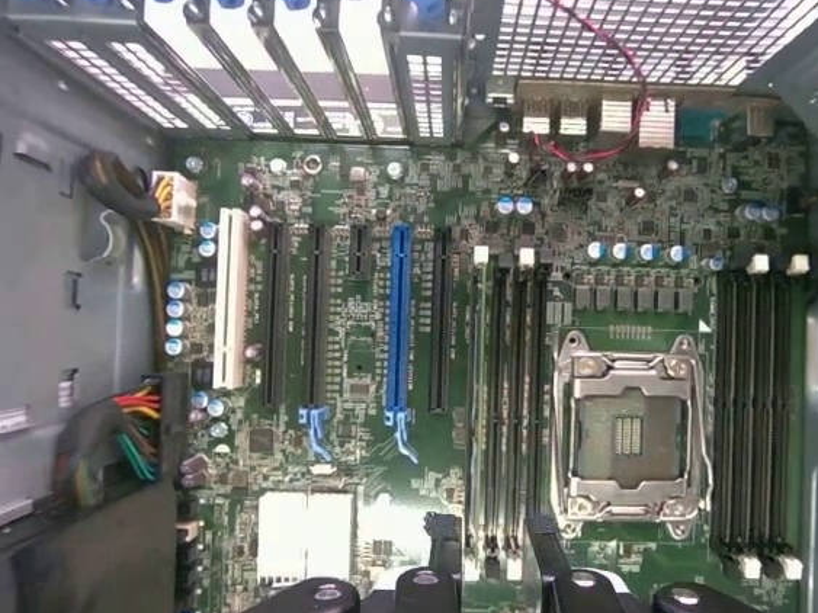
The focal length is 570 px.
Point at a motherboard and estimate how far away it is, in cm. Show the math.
Position in the image: (499, 333)
Opposite edges: (195, 393), (801, 377)
Apparent span = √((801 − 195)² + (393 − 377)²) = 606 px
Actual span ≈ 30.3 cm
Distance = focal length × actual span / apparent span = 570 × 30.3 / 606 = 28.5 cm
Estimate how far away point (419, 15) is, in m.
0.178
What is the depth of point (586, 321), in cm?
28.8
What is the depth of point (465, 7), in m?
0.180
